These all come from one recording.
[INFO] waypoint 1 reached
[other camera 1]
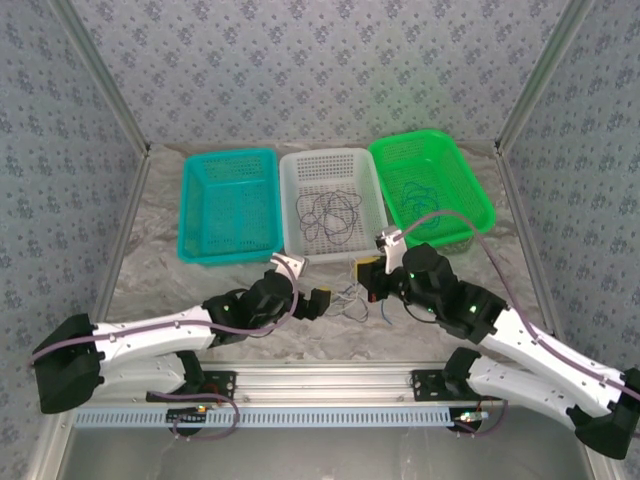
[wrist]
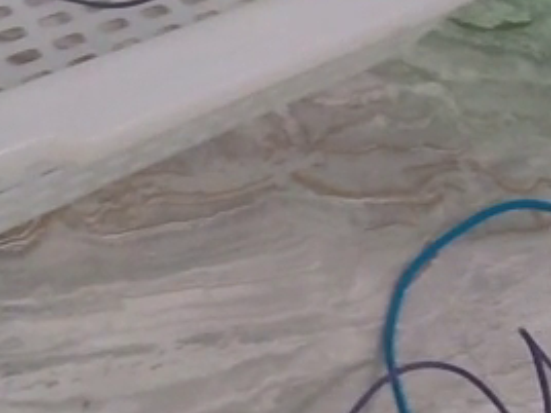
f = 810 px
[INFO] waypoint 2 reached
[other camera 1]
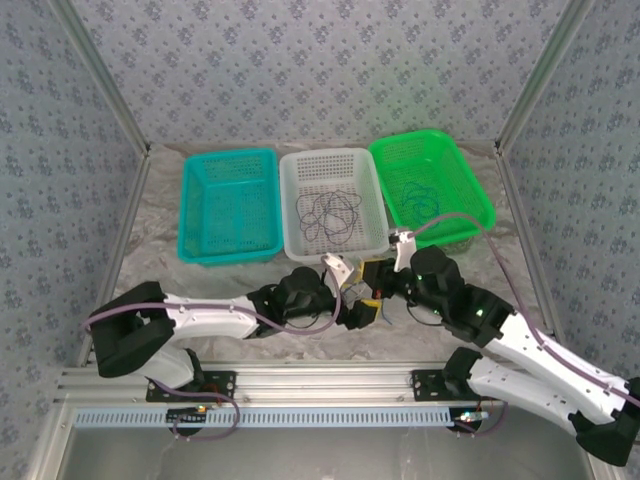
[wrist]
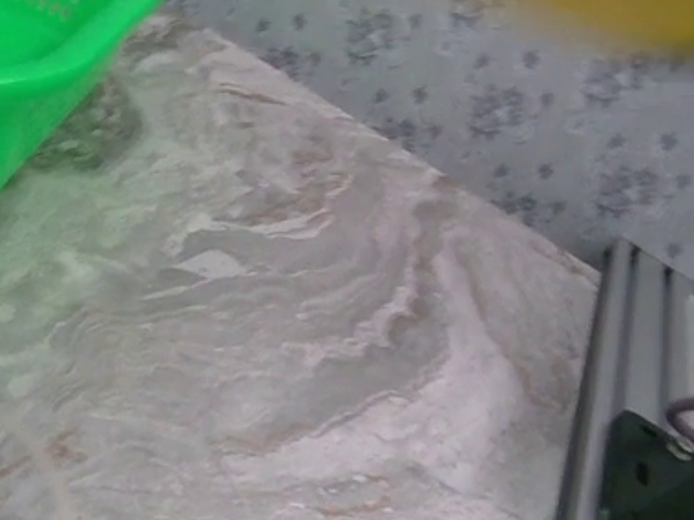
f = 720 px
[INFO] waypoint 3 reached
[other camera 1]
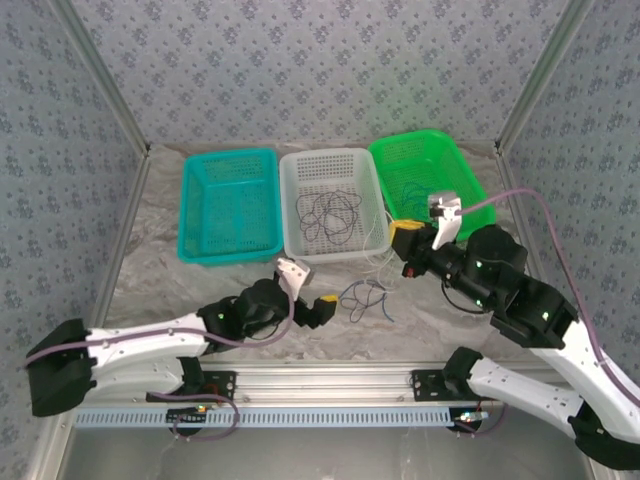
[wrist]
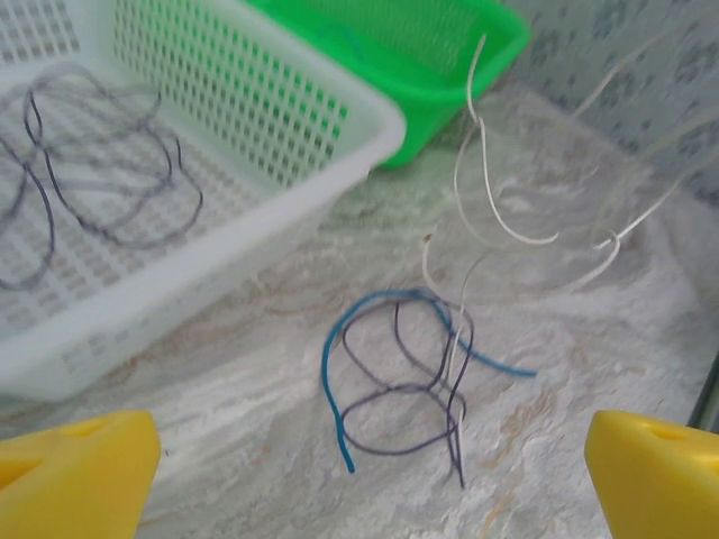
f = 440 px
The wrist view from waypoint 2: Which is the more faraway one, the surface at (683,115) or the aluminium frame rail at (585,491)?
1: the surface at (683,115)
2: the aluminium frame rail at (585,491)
1
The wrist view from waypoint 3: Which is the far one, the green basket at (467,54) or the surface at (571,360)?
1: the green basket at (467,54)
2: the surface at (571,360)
1
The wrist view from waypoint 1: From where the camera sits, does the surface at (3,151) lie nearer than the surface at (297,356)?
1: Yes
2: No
1
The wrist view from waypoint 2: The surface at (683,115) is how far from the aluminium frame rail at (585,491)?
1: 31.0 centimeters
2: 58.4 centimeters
1
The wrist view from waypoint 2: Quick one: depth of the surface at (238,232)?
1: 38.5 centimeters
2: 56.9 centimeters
1
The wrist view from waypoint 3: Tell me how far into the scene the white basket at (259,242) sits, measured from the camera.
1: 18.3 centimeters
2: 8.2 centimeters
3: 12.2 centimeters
1
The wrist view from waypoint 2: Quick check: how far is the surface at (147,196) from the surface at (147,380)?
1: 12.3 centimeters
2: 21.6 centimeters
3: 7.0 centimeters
1
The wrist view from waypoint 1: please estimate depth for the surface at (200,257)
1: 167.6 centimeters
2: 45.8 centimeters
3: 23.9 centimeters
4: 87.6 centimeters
3
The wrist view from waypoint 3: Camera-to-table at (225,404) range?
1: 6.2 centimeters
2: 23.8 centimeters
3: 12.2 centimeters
2
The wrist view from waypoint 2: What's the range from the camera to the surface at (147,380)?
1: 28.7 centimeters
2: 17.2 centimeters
1
